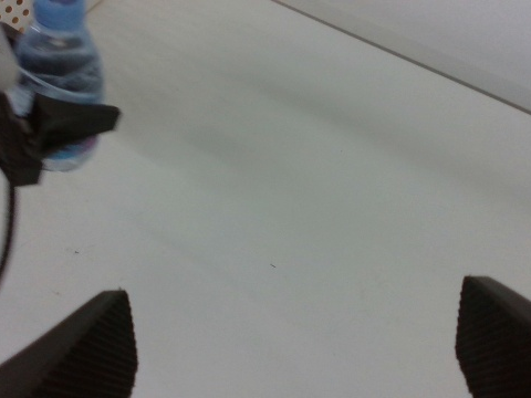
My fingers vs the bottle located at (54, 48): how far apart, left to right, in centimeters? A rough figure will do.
For the bottle located at (54, 48): 16 centimeters to the left.
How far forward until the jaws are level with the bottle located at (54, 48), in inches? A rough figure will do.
That'd be 10 inches.
